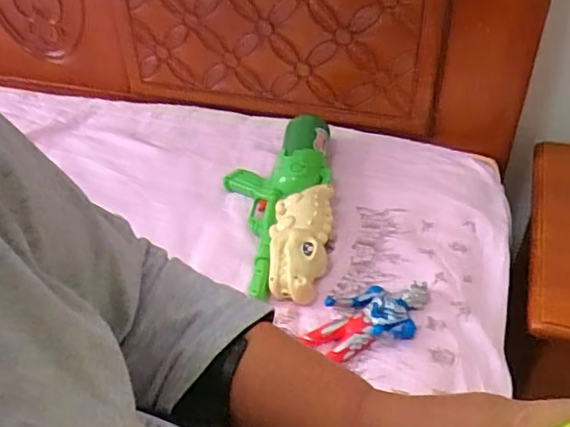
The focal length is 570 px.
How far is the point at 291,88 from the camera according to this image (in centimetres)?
101.7

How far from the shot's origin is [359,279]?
758 millimetres

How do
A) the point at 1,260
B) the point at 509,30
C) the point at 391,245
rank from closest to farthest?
the point at 1,260, the point at 391,245, the point at 509,30

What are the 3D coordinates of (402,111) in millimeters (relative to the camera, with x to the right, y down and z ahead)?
(203, -176, 990)

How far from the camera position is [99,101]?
1120mm

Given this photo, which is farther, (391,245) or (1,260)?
(391,245)

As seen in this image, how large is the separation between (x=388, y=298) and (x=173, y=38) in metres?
0.615

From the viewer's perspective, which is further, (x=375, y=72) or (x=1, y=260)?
(x=375, y=72)

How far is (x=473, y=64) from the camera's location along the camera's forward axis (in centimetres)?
90.7

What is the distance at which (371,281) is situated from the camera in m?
0.747

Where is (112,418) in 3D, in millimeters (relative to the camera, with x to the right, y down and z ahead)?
(-71, 84, 234)

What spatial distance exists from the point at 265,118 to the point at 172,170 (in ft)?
0.681

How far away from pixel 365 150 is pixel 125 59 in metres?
0.496

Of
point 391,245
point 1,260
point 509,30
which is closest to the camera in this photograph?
point 1,260

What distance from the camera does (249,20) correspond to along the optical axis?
0.963 meters

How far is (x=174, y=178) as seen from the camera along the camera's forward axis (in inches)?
36.66

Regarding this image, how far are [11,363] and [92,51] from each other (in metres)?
1.006

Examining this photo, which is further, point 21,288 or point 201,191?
point 201,191

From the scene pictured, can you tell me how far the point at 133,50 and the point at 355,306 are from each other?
2.166 feet

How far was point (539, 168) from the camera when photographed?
887 mm

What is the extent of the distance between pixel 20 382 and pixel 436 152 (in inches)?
32.35

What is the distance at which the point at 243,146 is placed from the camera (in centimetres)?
98.2

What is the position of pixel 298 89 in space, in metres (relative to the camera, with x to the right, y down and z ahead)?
(0.024, -0.220, 1.013)
